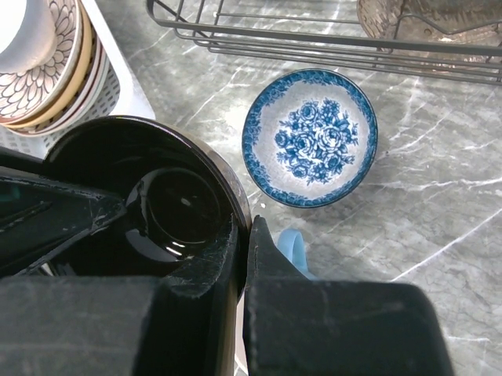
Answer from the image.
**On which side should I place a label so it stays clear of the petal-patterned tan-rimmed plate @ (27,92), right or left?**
right

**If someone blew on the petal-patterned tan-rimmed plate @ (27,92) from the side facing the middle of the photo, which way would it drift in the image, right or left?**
left

